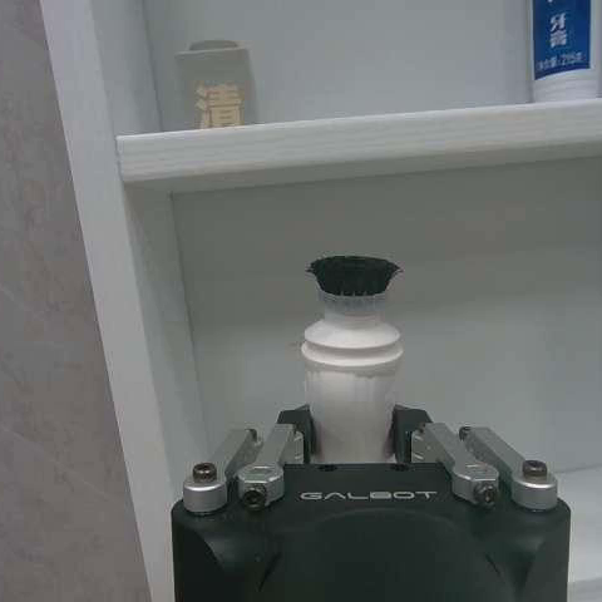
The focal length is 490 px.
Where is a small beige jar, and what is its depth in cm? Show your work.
Pixel: (218, 102)
Opposite edges: (180, 86), (252, 80)
Apparent size = √((252 - 180)² + (86 - 80)²) = 72 px
True size ≈ 3.1 cm
Distance = focal length × true size / apparent size = 490 × 3.1 / 72 = 21.1 cm
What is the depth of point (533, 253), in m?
0.277
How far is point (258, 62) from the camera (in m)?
0.246
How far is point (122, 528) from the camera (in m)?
0.297
